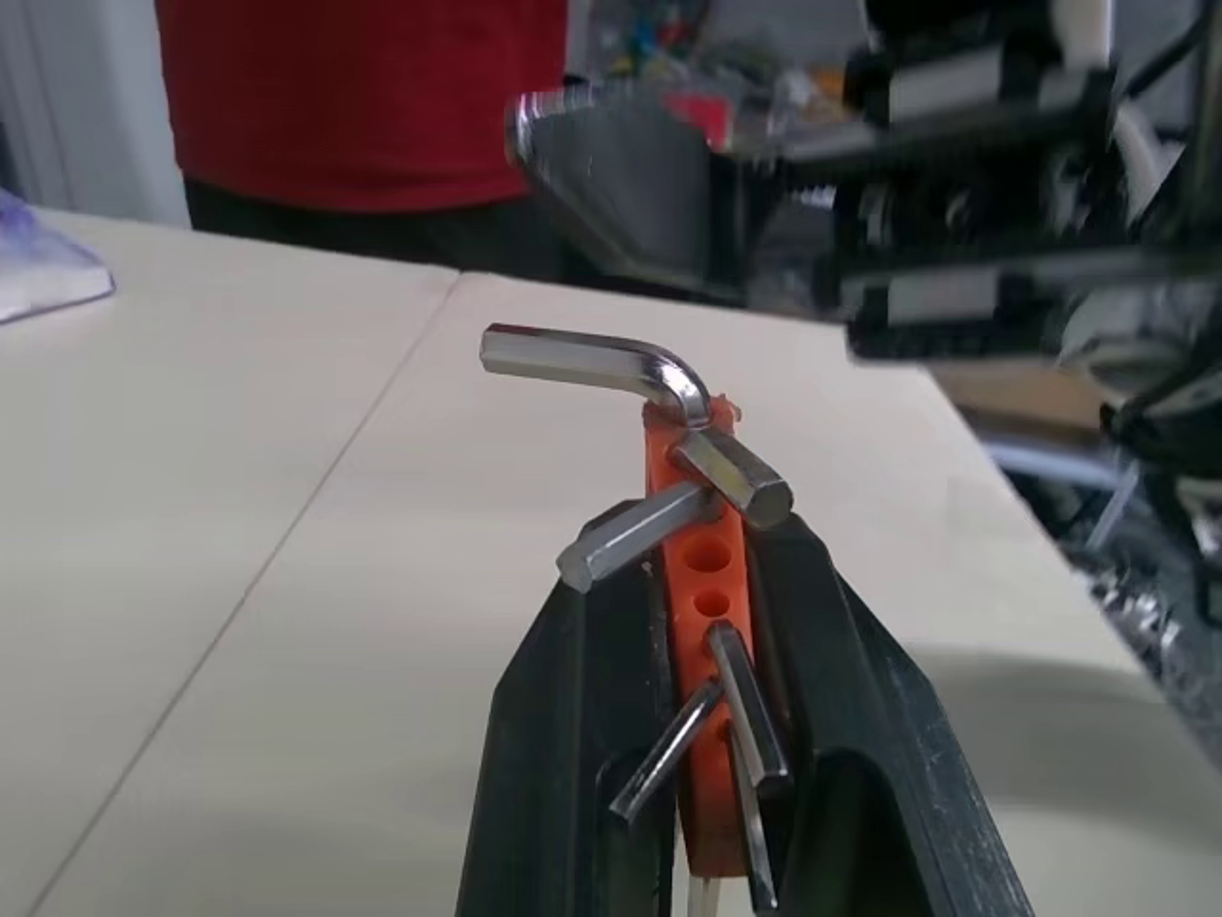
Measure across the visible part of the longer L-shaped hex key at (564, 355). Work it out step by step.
Real span: about 2.8 cm
Edges: (482, 334), (707, 394)
Span in the image = sqrt((707 - 482)^2 + (394 - 334)^2) = 233 px
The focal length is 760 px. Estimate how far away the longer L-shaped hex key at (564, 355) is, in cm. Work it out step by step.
Distance from the camera = focal length * real span / span in the image = 760 * 2.8 / 233 = 9.1 cm
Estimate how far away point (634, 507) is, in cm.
7.7
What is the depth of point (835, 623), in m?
0.069
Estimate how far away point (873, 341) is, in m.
0.135
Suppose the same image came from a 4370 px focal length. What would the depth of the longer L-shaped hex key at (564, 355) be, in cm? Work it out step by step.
Distance from the camera = focal length * real span / span in the image = 4370 * 2.8 / 233 = 52.5 cm
